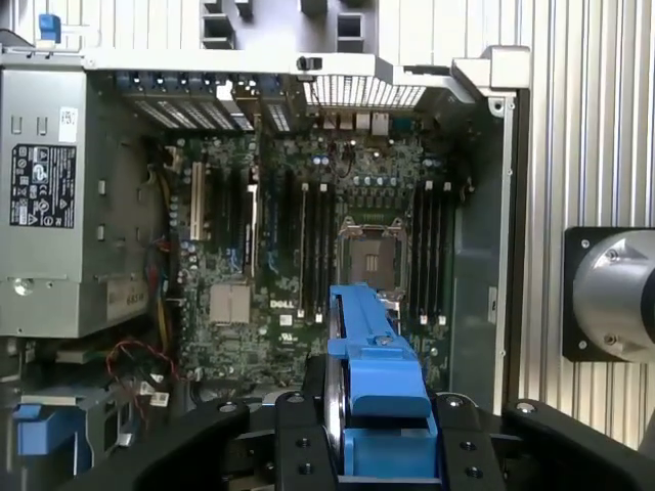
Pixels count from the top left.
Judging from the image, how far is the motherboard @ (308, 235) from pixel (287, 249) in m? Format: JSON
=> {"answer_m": 0.03}
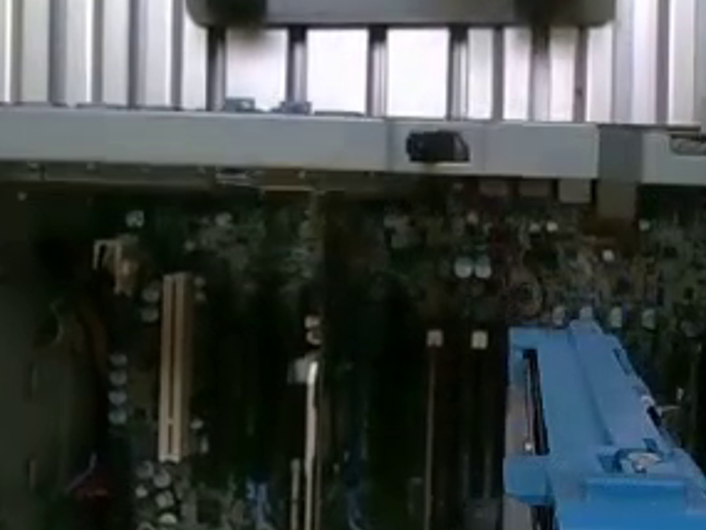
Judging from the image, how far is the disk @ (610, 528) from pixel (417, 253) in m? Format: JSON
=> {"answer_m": 0.36}
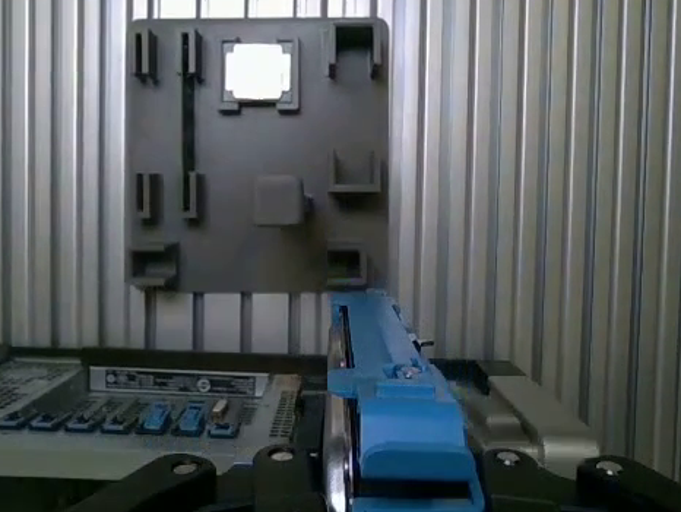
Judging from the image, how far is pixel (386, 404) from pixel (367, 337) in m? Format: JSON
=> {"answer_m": 0.05}
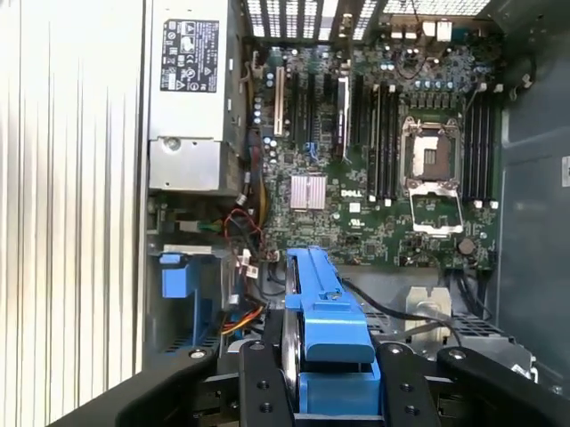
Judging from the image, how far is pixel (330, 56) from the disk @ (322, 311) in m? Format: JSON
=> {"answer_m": 0.43}
